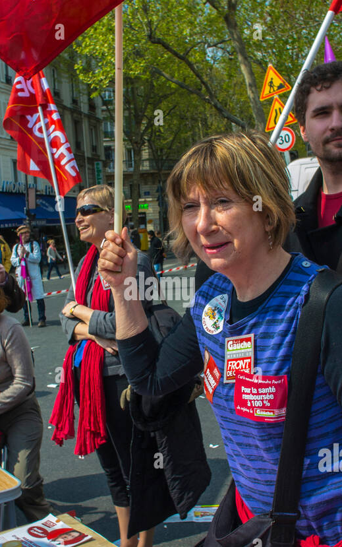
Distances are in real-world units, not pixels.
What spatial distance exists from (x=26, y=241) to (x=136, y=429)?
31.9 ft

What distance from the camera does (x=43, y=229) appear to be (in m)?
38.2

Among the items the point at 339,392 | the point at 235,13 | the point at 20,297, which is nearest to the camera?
the point at 339,392

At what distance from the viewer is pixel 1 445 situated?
383cm

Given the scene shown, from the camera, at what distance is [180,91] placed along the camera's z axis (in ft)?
130

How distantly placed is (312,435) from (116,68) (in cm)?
110

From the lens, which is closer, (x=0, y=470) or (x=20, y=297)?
(x=0, y=470)

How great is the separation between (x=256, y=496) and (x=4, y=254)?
7.78 meters

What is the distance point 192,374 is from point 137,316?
0.25m

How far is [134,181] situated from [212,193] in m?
38.8

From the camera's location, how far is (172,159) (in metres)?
50.0

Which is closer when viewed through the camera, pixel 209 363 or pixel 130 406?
pixel 209 363

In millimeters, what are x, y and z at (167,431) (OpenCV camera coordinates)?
(-18, 713, 2905)

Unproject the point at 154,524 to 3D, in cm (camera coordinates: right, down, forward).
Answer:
(-8, 121, 308)

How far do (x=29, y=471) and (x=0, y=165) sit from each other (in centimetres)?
3224

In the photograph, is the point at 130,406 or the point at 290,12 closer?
the point at 130,406

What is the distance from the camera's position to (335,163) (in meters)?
2.44

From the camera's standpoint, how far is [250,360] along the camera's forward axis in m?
1.55

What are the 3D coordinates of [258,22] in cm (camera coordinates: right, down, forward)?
(273, -781, 2113)

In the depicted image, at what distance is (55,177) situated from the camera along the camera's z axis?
14.1 feet

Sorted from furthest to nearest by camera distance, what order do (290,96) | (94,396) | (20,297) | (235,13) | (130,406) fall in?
(235,13) → (20,297) → (94,396) → (290,96) → (130,406)

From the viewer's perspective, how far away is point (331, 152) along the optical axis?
2.42 meters

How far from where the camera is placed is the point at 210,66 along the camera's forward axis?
25.4 meters
